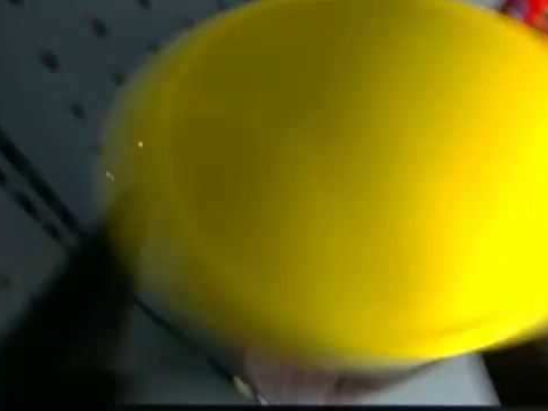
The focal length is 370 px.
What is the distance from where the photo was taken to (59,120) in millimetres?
164

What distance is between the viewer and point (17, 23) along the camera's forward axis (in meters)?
0.13

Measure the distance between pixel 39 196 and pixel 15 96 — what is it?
0.05m

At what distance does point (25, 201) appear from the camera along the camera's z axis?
0.17 meters

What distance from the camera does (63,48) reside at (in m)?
0.15

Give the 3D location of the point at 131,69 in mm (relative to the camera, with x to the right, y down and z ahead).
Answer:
(-71, -68, 188)

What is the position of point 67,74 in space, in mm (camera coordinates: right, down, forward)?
(-88, -56, 159)

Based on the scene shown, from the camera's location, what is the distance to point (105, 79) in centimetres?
17.7

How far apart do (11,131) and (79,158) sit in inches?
1.42

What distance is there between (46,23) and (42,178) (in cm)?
6.6

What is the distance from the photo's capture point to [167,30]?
197 mm

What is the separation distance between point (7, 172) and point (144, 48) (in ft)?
0.29

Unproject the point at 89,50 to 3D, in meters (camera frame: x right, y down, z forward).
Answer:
(-0.080, -0.067, 0.163)

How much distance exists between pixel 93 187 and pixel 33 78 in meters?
0.07

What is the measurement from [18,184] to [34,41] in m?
0.06

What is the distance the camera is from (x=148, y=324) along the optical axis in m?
0.25

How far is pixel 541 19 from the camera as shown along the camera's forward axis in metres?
0.39

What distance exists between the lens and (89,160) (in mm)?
189
